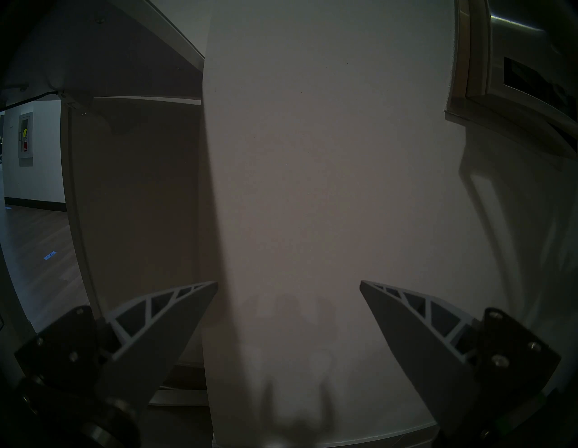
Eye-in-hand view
Judge whether the surface at (423, 323) lies more than 30 millimetres away from the camera. -> yes
i need the depth for the surface at (415, 198)
I need it in millimetres. -> 260 millimetres
Along the viewing direction, how far away is the surface at (483, 93), in millimetres? -> 191 millimetres
Which sits closer to the camera, the surface at (335, 50) or the surface at (377, 287), in this frame? -> the surface at (377, 287)
how far apart the surface at (263, 170) and the surface at (483, 93)
I need it in millimetres. -> 261 millimetres
What's the distance to the surface at (217, 161) from the camera position, in millimetres? -> 229 millimetres
